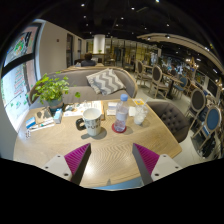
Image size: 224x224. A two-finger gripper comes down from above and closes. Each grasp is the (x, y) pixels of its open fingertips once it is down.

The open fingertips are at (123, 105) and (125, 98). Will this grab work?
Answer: Yes

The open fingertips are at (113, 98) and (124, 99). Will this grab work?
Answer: No

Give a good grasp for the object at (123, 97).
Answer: [[117, 100], [129, 102]]

